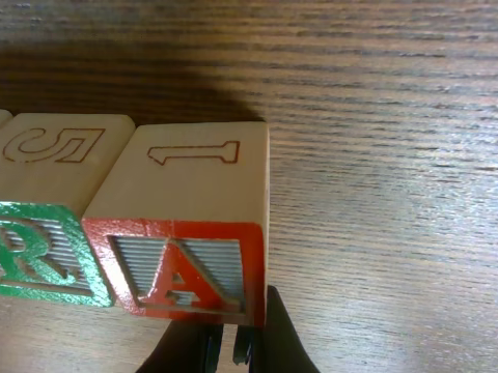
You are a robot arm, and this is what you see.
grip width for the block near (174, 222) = 3 centimetres
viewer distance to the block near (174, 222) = 5 centimetres
